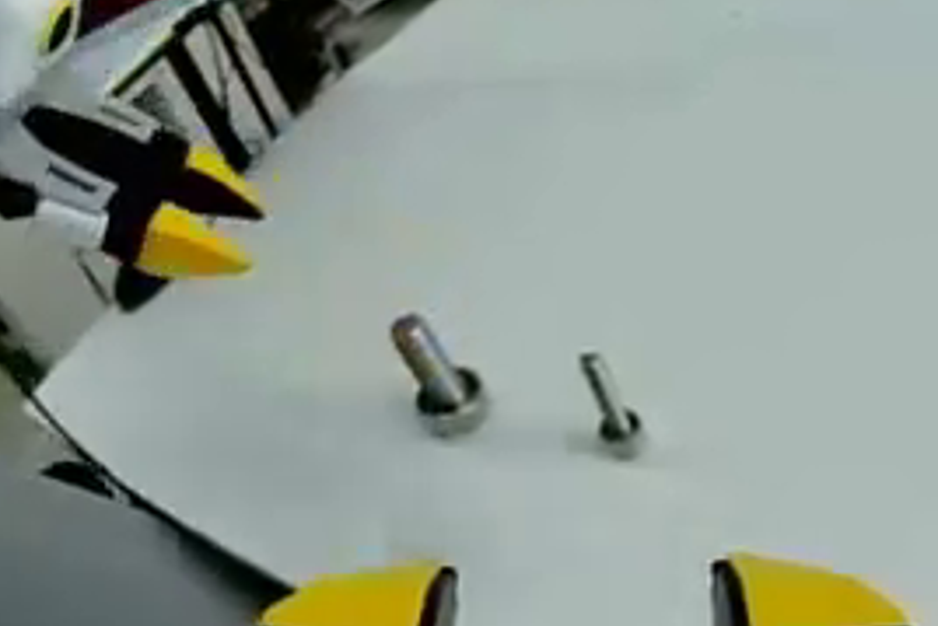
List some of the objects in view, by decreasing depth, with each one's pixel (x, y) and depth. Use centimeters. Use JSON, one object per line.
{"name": "metal bolt", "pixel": [449, 396], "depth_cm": 36.9}
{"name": "metal bolt", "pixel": [621, 435], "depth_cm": 32.7}

